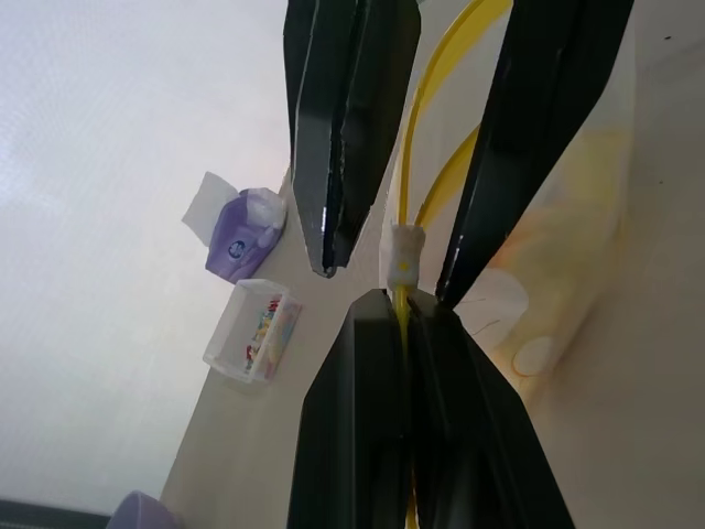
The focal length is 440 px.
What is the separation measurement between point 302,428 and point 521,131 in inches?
2.23

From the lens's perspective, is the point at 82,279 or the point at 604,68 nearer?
the point at 604,68

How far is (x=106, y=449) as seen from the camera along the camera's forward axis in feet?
2.34

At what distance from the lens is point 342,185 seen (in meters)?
0.08

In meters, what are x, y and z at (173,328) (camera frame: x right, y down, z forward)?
(-0.327, 0.114, 0.790)

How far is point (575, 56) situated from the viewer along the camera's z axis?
0.07 m

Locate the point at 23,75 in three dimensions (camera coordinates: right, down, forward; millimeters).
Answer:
(-529, -307, 689)

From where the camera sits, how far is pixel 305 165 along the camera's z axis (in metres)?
0.08

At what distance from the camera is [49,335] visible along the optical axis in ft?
2.28

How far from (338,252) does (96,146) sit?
0.82 meters

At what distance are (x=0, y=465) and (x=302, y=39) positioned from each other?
0.85 meters

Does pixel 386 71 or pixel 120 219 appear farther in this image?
pixel 120 219

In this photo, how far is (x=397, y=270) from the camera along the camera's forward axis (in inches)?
3.66

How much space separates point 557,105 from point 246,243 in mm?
572

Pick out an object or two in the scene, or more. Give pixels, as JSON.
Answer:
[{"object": "clear plastic bag", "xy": [562, 254]}]

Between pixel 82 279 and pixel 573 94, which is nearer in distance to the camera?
pixel 573 94

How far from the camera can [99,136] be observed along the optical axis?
2.455 ft

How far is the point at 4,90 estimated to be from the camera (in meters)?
0.68
